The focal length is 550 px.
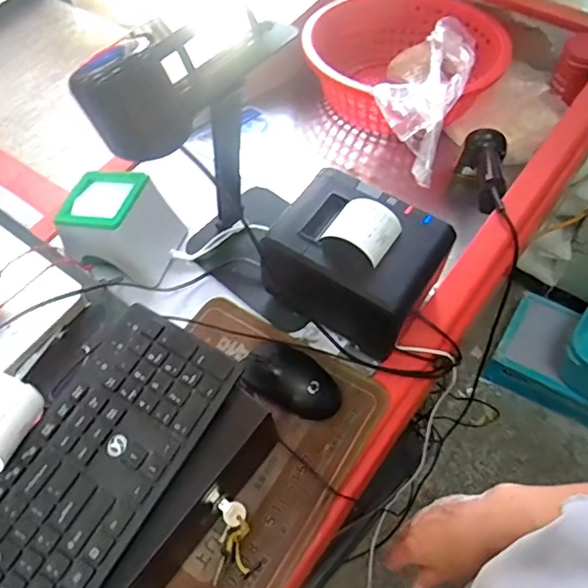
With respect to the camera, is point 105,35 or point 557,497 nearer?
point 557,497

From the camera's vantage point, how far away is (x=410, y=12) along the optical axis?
972 millimetres

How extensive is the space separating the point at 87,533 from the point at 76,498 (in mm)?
29

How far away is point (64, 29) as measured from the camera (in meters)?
2.261

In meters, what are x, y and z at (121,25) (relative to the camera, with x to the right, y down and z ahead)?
(-0.691, -1.079, 2.222)

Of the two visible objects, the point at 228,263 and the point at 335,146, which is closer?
the point at 228,263

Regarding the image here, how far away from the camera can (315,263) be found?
55.2cm

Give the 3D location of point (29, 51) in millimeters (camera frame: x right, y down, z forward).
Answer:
(-1086, -994, 2266)

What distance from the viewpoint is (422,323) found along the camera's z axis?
24.93 inches

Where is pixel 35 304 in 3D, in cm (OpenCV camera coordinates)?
(-25.4, 1.0, 54.4)

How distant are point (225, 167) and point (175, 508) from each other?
0.352 meters

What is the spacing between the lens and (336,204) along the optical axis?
59.0 centimetres

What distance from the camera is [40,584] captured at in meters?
0.418

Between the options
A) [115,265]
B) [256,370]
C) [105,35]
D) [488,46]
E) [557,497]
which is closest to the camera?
[557,497]

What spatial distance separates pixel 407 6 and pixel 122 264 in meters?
0.686

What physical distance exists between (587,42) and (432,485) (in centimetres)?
98.1

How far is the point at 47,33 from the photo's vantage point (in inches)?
89.81

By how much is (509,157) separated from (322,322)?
0.447 metres

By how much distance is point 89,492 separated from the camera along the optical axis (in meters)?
0.449

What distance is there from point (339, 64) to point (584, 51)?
449mm

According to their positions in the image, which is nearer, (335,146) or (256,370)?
(256,370)

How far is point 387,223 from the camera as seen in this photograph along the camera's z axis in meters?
0.553

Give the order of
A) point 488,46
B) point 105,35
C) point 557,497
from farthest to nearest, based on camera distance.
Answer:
point 105,35 → point 488,46 → point 557,497
